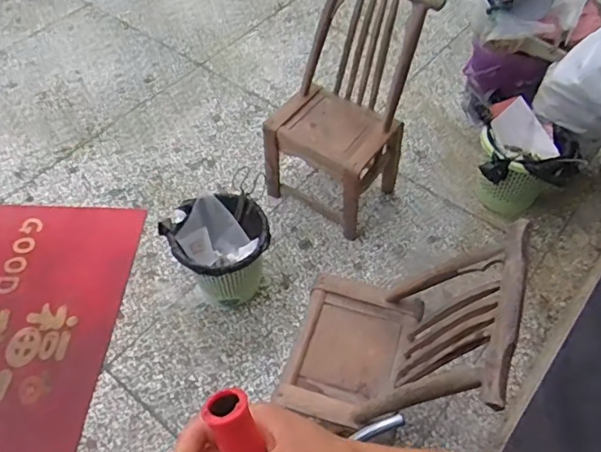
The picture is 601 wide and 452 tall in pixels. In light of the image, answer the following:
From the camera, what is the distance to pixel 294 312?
1.708 meters

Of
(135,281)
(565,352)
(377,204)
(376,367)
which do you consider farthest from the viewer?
(377,204)

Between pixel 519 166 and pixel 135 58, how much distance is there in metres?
1.725

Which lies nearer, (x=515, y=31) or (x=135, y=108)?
(x=515, y=31)

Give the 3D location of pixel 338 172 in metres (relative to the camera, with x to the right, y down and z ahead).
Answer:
(0.119, -0.166, 1.714)

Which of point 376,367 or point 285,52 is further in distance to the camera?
point 285,52

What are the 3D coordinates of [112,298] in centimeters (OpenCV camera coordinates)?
(-59.0, 22.6, 171.5)

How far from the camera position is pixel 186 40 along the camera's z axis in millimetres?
2599

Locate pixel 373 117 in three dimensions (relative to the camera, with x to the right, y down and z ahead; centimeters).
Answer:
(23.9, -35.2, 179.4)

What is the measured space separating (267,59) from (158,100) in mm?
531

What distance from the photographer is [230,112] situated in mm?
2292

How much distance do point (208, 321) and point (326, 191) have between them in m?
0.654

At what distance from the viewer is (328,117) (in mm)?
1792

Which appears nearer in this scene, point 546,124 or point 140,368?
point 140,368

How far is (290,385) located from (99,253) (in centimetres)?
91.1

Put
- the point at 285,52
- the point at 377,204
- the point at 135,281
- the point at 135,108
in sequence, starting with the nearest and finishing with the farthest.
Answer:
1. the point at 135,281
2. the point at 377,204
3. the point at 135,108
4. the point at 285,52

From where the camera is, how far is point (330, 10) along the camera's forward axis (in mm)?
1717

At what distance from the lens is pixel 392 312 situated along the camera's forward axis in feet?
4.445

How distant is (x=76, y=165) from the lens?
6.813ft

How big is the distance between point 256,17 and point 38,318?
1.811 metres

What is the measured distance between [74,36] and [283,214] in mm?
1481

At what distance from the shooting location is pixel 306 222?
1930mm

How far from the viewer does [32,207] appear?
1.915 meters
